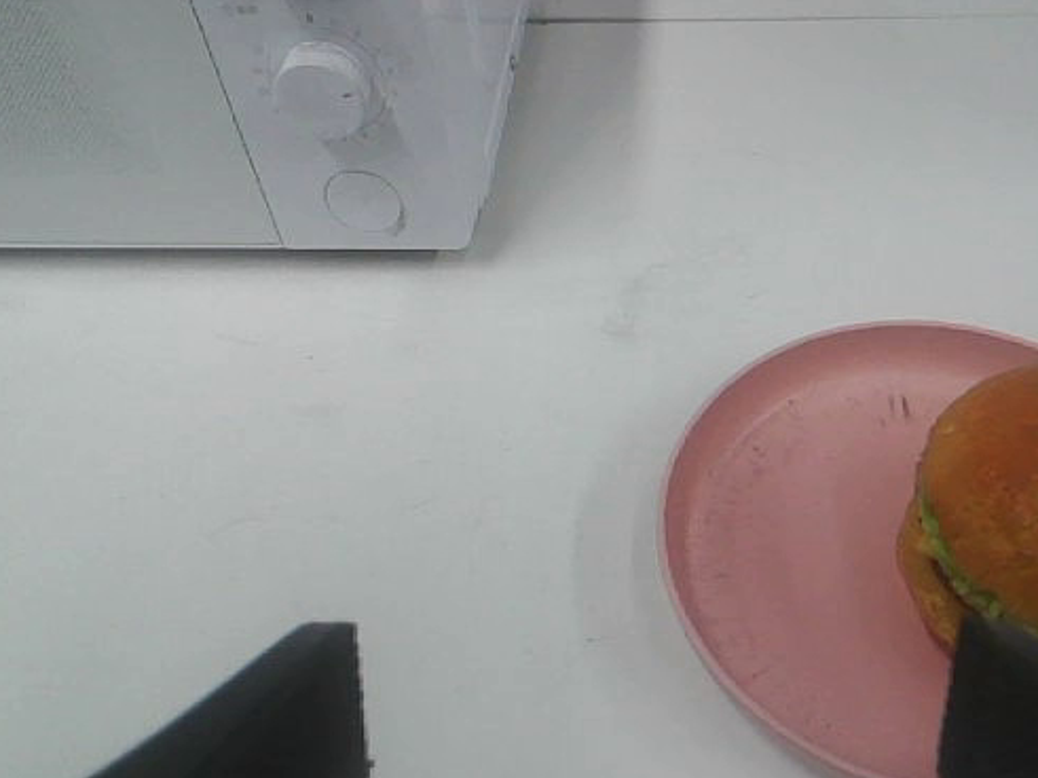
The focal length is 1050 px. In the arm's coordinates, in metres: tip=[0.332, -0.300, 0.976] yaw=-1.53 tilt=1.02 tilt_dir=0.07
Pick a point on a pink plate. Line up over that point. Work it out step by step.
Pink plate: pixel (802, 531)
Where the gripper would land: below the picture
Error right in the picture ≈ 0.058 m
Error up in the picture ≈ 0.177 m
Picture right, in the arm's axes = (cos(yaw), sin(yaw)) = (cos(-1.53), sin(-1.53)) = (0.041, -0.999)
Picture up, in the arm's axes = (-sin(yaw), cos(yaw)) = (0.999, 0.041)
Move = error right × picture right + error up × picture up = 0.058 × (0.041, -0.999) + 0.177 × (0.999, 0.041) = (0.179, -0.051) m
Target = tip + move = (0.332, -0.300) + (0.179, -0.051) = (0.511, -0.351) m
Length of the move = √(0.179² + (-0.051)²) = 0.186 m
Lined up before moving (within 0.02 m)? 0.186 ≥ 0.02, so no
